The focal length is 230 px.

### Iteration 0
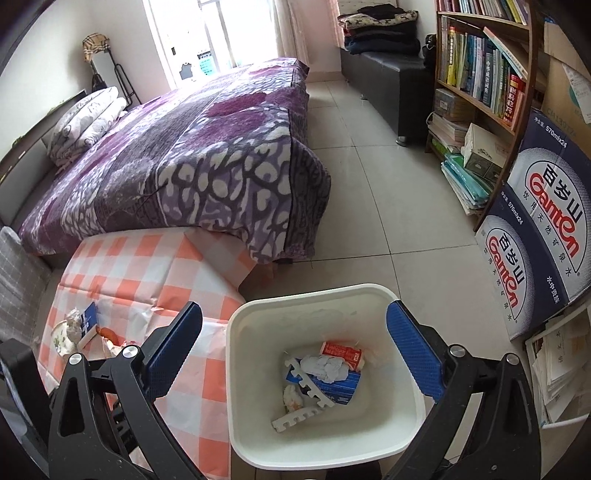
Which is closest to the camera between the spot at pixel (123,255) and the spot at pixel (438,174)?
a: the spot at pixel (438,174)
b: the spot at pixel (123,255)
b
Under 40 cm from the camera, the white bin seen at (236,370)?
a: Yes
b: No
a

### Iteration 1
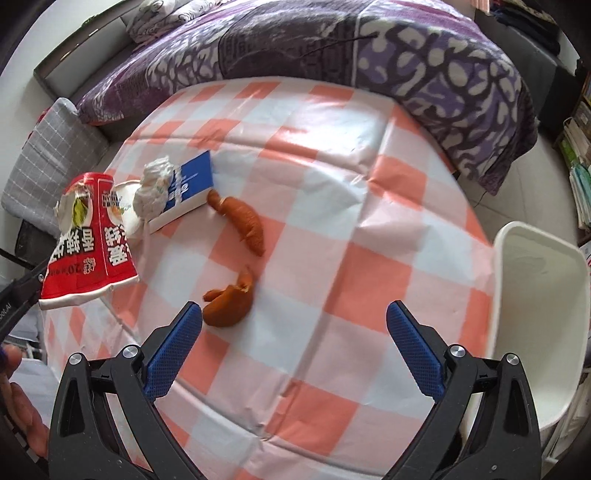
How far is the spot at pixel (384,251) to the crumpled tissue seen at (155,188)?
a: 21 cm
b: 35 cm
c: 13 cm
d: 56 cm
a
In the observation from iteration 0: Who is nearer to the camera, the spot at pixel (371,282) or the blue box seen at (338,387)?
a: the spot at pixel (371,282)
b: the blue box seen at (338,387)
b
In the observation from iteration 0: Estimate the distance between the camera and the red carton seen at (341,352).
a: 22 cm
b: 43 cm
b

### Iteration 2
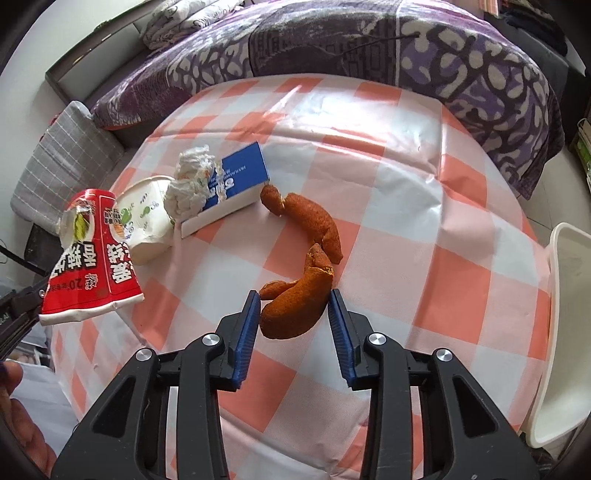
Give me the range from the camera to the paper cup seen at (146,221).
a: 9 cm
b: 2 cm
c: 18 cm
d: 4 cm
c
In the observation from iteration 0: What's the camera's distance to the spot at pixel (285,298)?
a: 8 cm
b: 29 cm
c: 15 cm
b
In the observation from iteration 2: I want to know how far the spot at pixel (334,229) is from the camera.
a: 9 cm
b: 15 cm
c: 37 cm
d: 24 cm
b
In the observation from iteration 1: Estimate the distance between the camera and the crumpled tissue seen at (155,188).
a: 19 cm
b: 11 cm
a
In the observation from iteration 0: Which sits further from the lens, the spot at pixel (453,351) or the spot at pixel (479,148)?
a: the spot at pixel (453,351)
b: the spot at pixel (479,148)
b
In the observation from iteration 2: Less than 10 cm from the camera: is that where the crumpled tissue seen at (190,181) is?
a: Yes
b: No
b
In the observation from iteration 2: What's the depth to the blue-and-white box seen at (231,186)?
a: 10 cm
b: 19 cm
b
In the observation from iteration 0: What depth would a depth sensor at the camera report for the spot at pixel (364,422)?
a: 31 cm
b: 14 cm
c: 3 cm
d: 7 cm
a
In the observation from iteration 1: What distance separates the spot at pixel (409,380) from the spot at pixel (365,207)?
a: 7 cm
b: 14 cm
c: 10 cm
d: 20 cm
b
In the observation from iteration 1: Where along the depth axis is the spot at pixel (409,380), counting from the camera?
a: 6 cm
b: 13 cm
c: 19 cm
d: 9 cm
b
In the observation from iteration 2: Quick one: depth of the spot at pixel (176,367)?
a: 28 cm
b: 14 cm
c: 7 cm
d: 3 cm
c
